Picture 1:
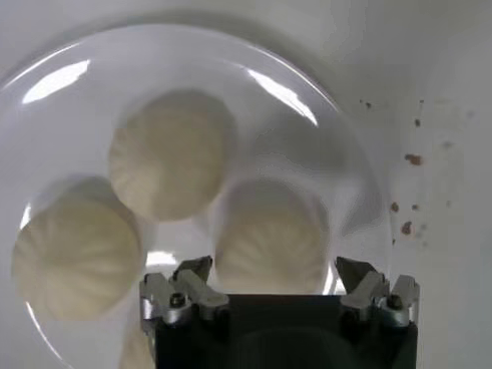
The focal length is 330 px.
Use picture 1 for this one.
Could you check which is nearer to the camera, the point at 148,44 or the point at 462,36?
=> the point at 148,44
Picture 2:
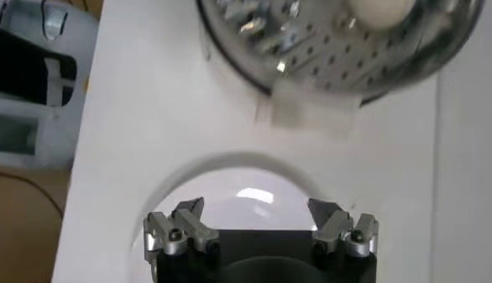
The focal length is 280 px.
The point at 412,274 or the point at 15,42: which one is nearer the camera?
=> the point at 412,274
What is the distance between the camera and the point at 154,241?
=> around 6.2 inches
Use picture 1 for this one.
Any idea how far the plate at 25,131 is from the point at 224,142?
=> around 5.3 inches
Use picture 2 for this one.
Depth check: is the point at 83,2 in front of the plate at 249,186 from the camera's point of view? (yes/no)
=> no
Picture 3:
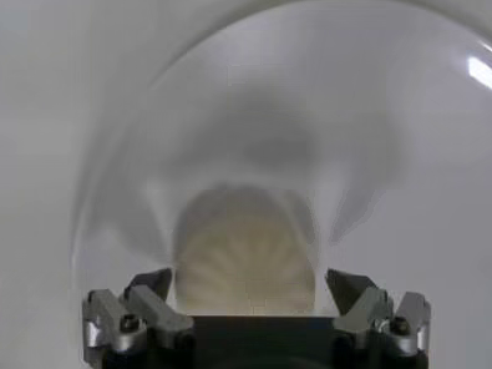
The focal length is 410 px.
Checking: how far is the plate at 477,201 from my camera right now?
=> around 10.4 inches
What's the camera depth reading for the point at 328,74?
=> around 9.4 inches
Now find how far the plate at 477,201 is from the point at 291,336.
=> around 7.0 inches
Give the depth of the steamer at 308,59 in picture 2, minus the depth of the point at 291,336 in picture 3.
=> 6.3 inches
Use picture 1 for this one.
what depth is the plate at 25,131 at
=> around 8.9 inches
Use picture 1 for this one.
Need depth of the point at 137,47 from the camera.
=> around 8.7 inches
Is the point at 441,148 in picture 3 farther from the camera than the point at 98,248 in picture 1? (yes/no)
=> yes
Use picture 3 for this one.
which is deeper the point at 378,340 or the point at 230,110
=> the point at 230,110
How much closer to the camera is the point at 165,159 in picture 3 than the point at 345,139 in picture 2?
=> 9.5 inches
